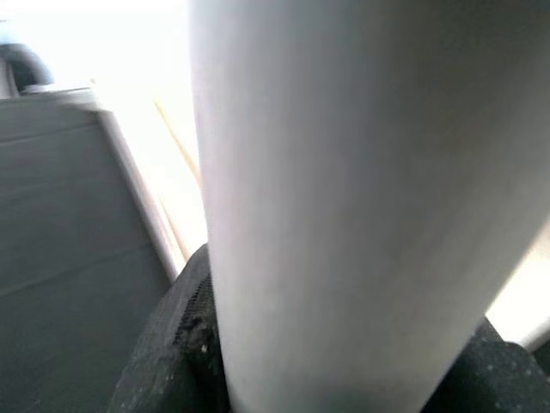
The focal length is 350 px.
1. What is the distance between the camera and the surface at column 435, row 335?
6 cm
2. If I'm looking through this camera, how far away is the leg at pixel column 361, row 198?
5 cm
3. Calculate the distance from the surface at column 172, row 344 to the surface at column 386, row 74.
5 cm
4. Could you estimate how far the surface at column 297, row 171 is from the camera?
5 cm
